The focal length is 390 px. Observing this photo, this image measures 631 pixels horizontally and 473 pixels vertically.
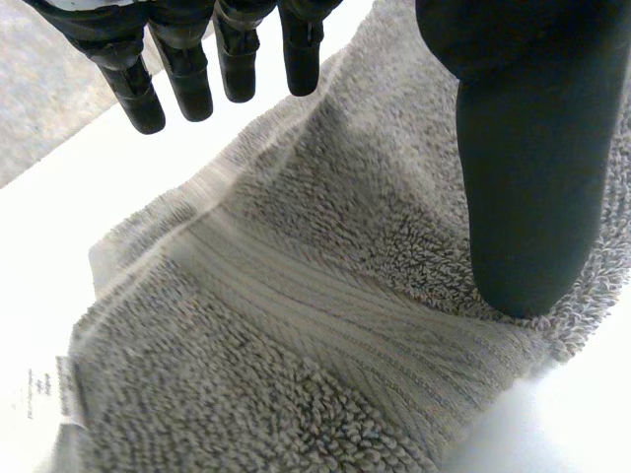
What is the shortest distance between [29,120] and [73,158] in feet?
0.272

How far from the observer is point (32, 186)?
1.576 feet

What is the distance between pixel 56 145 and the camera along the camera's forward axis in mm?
529

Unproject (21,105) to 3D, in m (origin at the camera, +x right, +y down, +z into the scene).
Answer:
(-0.380, -0.173, 0.494)

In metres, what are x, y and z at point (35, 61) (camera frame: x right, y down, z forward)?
(-0.358, -0.227, 0.488)

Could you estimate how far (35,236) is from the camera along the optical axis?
16.26 inches

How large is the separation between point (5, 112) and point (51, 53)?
9.6cm

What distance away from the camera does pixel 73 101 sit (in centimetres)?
52.6

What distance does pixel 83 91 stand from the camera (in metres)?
0.530

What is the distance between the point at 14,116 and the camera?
1.616 feet

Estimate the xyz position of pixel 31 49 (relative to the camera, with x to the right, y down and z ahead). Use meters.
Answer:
(-0.359, -0.239, 0.483)

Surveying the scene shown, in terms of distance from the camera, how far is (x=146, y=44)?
56.1 cm

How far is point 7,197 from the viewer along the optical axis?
1.576 ft

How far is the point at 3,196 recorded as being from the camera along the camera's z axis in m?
0.486

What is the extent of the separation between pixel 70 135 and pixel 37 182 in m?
0.093
